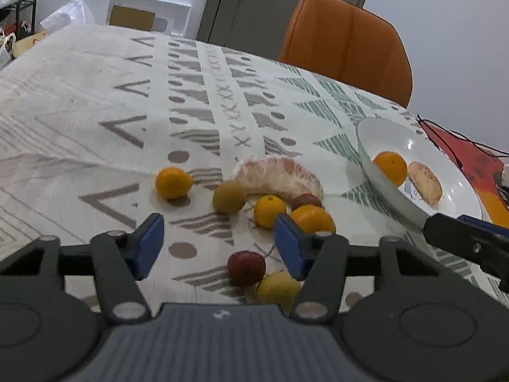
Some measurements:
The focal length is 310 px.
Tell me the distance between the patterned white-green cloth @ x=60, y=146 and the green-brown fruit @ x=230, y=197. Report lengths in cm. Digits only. 14.3
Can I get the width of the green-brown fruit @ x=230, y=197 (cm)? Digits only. 2.5
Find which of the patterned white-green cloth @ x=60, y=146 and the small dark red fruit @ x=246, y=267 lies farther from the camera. patterned white-green cloth
